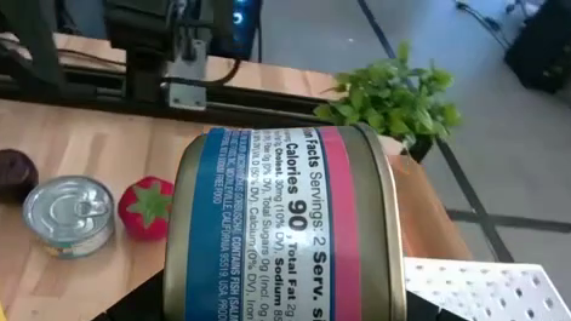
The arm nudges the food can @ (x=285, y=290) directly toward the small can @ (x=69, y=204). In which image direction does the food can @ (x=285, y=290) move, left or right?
left
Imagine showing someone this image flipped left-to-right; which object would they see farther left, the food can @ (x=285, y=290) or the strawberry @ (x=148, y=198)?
the food can
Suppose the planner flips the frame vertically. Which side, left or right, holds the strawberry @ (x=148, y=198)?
left
